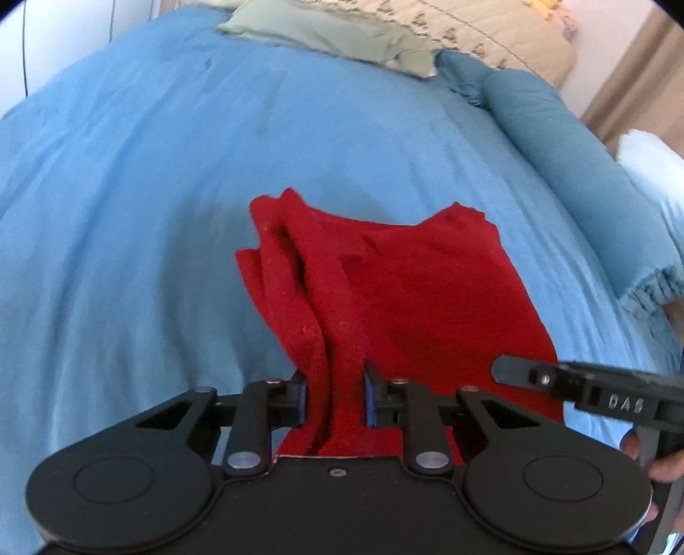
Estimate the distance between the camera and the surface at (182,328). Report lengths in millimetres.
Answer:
approximately 202 millimeters
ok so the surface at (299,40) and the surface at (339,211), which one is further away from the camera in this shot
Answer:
the surface at (299,40)
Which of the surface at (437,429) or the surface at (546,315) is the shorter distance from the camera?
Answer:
the surface at (437,429)
